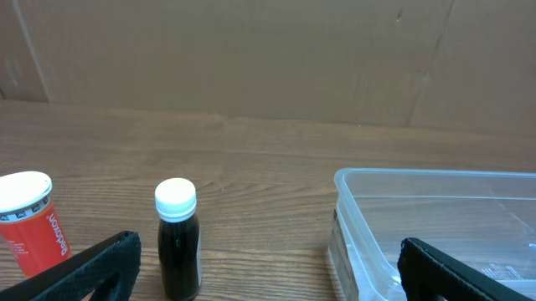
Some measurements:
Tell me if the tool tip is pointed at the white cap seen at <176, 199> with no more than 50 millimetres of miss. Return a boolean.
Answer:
false
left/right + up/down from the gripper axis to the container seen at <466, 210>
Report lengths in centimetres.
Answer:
right: 26.0 centimetres, then down: 15.4 centimetres
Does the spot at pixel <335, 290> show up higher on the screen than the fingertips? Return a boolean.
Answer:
false
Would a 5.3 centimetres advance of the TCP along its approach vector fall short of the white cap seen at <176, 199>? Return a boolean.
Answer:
true
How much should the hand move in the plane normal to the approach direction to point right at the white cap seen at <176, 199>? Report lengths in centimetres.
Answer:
left: 6.6 centimetres, then down: 4.5 centimetres
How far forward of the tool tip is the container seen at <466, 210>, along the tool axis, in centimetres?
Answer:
21.5 centimetres
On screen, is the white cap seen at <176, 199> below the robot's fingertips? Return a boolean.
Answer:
false
